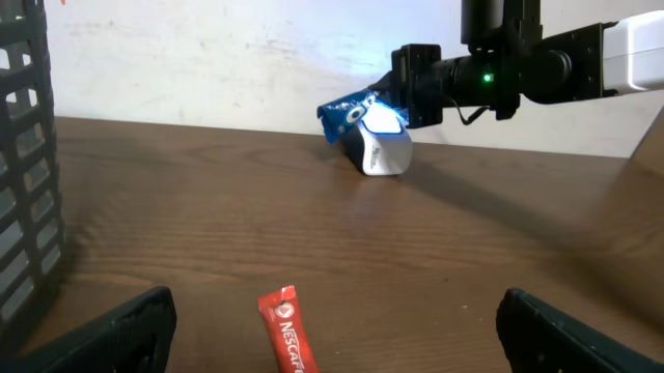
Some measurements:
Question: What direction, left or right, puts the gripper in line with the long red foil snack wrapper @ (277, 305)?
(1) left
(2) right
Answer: 1

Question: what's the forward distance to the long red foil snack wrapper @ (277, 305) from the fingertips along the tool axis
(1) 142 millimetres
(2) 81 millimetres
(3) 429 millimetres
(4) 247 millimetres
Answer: 1

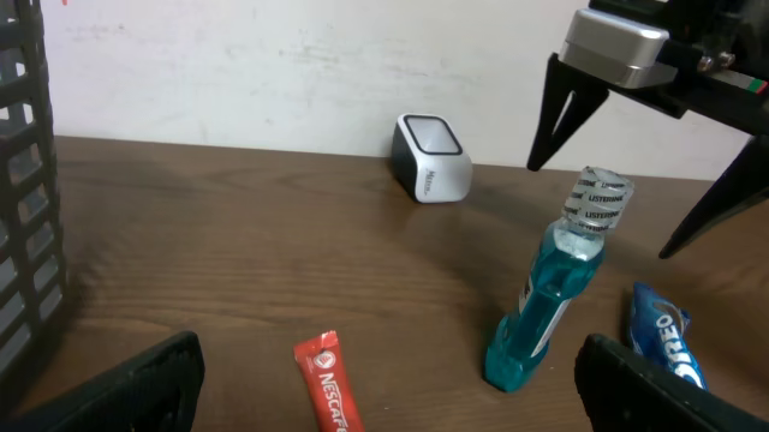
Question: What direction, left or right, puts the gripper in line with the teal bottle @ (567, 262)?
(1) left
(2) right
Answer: 2

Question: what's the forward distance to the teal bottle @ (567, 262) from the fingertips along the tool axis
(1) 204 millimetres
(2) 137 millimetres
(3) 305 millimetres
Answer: 2

